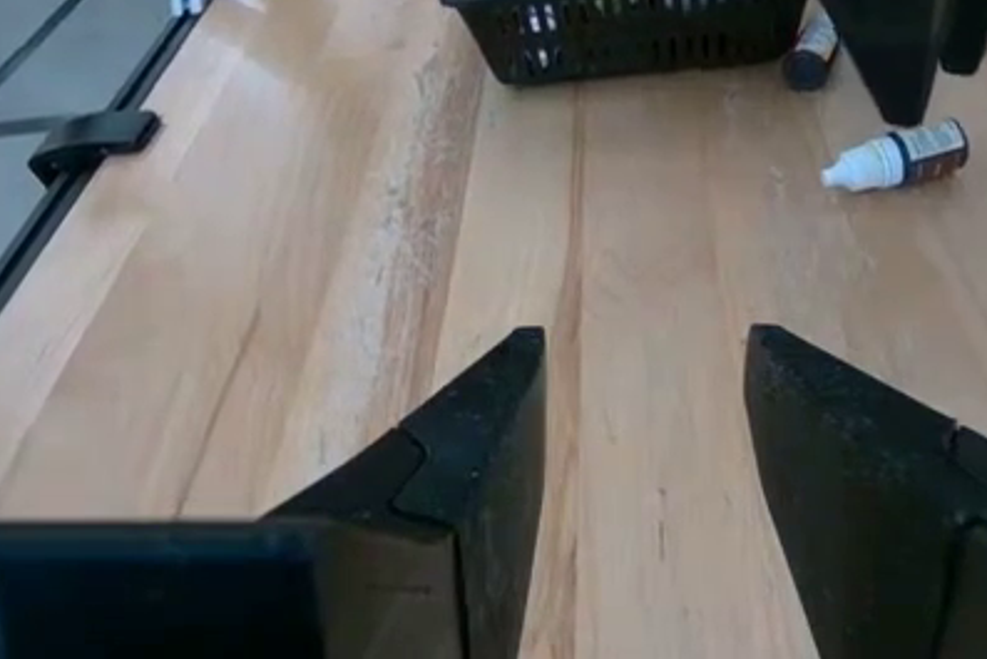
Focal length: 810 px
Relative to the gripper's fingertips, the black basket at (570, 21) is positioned 1 cm to the left, 2 cm up and 25 cm forward.
